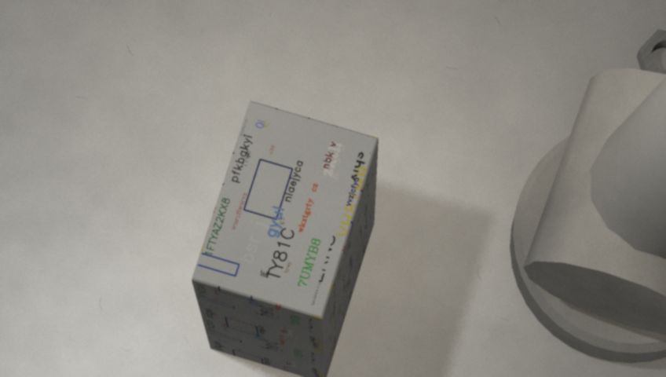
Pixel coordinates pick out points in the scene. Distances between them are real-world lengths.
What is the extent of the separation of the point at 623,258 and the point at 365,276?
7.21 inches

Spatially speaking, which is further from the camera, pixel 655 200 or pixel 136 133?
pixel 136 133

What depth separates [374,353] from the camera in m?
1.270

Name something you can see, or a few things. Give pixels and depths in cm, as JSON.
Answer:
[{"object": "box", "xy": [287, 240], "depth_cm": 111.4}]

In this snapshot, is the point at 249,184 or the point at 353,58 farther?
the point at 353,58

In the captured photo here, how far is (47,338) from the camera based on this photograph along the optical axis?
127.3 centimetres

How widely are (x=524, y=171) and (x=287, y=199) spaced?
0.212 m

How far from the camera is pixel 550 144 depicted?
129.7cm

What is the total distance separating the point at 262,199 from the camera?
111.8cm

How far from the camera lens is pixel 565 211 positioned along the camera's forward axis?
1162mm

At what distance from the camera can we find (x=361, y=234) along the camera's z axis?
3.965 feet

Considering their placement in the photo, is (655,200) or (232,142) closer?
(655,200)

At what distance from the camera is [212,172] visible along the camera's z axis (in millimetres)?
1294

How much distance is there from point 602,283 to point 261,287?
0.535ft

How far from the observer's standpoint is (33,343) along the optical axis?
1.272 m

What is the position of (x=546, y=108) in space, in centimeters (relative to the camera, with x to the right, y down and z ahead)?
(11.0, -4.1, 130.1)

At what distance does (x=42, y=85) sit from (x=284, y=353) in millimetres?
205

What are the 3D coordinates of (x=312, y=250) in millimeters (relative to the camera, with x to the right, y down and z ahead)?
(-9, 27, 1113)
